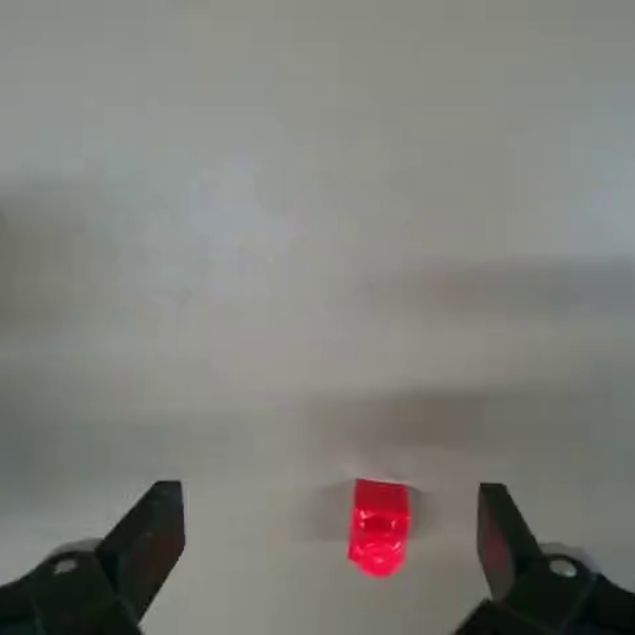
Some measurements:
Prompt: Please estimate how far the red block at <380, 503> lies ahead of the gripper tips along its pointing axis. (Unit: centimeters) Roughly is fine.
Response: Ignoring sideways offset, the red block at <380, 503> is ahead of the fingertips along the tool axis by 12 cm.

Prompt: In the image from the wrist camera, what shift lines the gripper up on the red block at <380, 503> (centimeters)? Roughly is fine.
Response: Lining up the fingers on the red block at <380, 503> means moving them 2 cm to the right and 6 cm down.

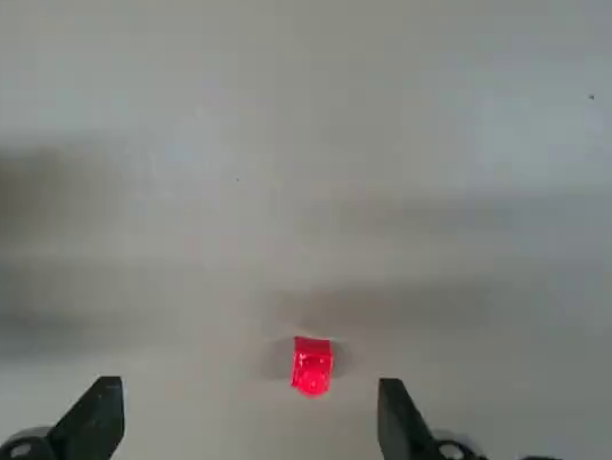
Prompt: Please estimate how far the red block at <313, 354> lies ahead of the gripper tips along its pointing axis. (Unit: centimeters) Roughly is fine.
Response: Ignoring sideways offset, the red block at <313, 354> is ahead of the fingertips along the tool axis by 20 cm.

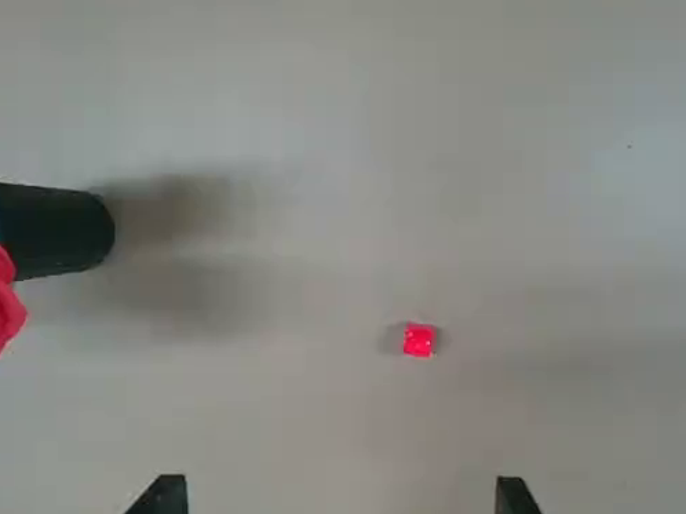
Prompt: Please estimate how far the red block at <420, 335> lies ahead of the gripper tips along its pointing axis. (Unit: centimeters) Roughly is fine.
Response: Ignoring sideways offset, the red block at <420, 335> is ahead of the fingertips along the tool axis by 44 cm.

